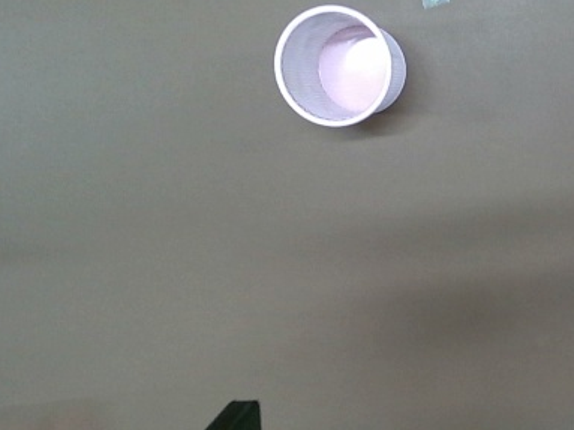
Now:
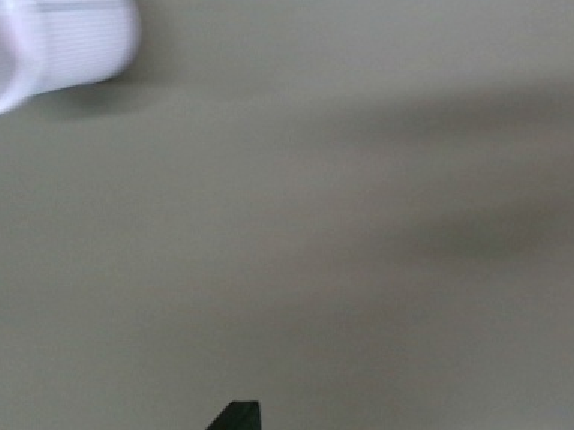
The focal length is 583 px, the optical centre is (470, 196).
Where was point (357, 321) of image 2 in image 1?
[546, 300]
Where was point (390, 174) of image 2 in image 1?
out of view
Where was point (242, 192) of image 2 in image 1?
[468, 195]
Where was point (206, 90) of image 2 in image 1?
[450, 118]
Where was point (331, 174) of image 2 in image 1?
[536, 181]
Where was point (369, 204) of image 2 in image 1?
[562, 204]
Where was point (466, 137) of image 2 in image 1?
out of view
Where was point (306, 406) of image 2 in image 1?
[498, 375]
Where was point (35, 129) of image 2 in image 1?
[324, 148]
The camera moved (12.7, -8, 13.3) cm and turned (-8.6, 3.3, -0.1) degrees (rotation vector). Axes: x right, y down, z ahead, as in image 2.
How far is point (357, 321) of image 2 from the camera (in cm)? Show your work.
Match in image 1: (546, 300)
Lens distortion: small
Without the rotation = (546, 300) rotated by (8.6, -3.3, 0.1) degrees = (511, 211)
Shift in x = 511 - 357 = 154 px
Pixels from centre = 511 - 470 = 41 px
Depth = (focal length * move right - pixels from centre * move ahead) / shift = (583 * 12.7 - 41 * 13.3) / 154 = (7404.1 - 545.3) / 154 = 6858.8 / 154 = 44.5 cm
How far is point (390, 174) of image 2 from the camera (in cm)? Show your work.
Match in image 1: out of view, so can't triangulate
Depth by eye ≈ 40.4 cm
